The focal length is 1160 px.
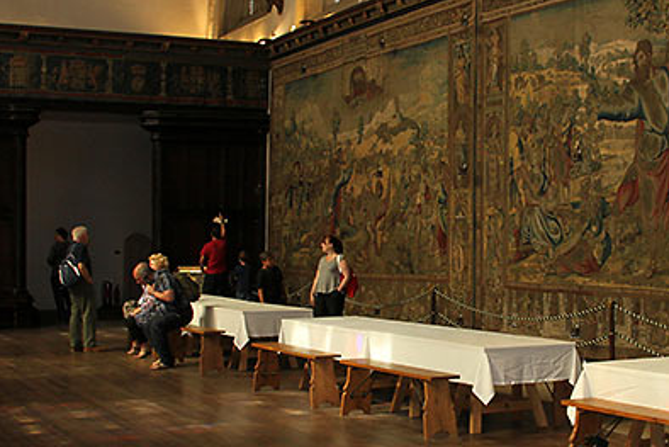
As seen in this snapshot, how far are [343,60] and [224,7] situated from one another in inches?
232

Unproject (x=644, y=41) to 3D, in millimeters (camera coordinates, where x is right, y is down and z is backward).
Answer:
(3019, -1775, -11085)

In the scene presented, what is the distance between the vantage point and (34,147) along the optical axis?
964 inches

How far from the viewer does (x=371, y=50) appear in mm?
17277

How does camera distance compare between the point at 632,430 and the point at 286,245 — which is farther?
the point at 286,245

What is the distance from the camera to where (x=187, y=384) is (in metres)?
12.5

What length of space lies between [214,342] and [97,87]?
8.47 m

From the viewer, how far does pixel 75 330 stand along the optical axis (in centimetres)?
1641

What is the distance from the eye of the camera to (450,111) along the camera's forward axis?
14862mm

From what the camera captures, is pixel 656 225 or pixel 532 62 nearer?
pixel 656 225

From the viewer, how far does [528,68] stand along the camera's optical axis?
43.0ft

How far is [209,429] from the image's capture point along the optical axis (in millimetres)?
9522

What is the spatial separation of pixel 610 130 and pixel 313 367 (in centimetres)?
382

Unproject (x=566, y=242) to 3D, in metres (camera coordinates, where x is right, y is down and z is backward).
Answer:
(2.48, 0.20, -12.24)

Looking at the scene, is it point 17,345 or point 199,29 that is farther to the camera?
point 199,29

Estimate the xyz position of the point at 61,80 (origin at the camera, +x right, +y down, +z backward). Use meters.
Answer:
(-4.69, -2.47, -20.69)

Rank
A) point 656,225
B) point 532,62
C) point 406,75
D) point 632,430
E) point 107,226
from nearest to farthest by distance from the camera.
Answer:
1. point 632,430
2. point 656,225
3. point 532,62
4. point 406,75
5. point 107,226

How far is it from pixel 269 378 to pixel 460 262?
11.0ft

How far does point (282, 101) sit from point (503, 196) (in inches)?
327

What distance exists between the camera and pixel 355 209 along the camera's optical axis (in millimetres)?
17730

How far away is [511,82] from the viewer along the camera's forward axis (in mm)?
13471

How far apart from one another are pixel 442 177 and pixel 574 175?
3.11 meters

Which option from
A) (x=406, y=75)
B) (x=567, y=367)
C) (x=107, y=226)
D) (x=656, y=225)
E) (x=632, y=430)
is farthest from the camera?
(x=107, y=226)
